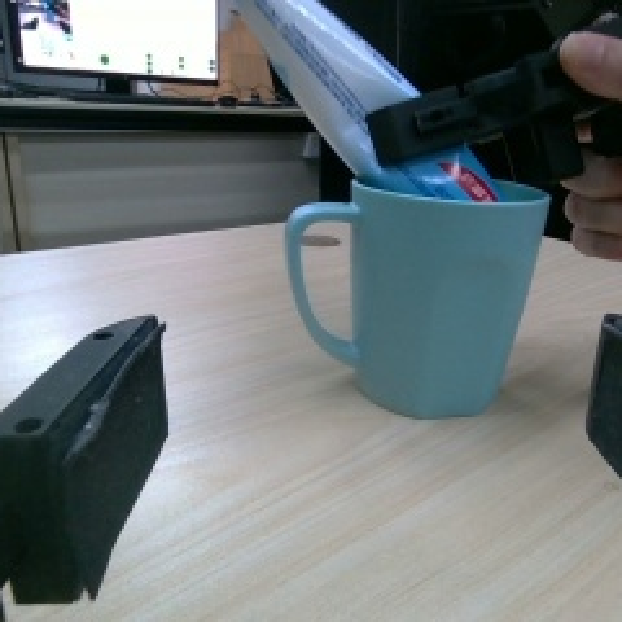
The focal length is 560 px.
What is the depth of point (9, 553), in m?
0.063
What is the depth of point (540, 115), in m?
0.224
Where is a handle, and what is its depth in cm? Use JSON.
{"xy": [314, 213], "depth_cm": 24.8}
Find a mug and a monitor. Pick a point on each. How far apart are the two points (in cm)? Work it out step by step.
Mug: pixel (444, 252), depth ~ 22.5 cm
Monitor: pixel (120, 42), depth ~ 161.8 cm
Offset in the image plane ~ 98.4 cm
Depth offset = 161.8 - 22.5 = 139.3 cm
Straight-line distance = sqrt(offset in the image plane**2 + depth offset**2) = sqrt(98.4**2 + 139.3**2) = 170.5 cm
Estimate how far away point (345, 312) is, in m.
0.380
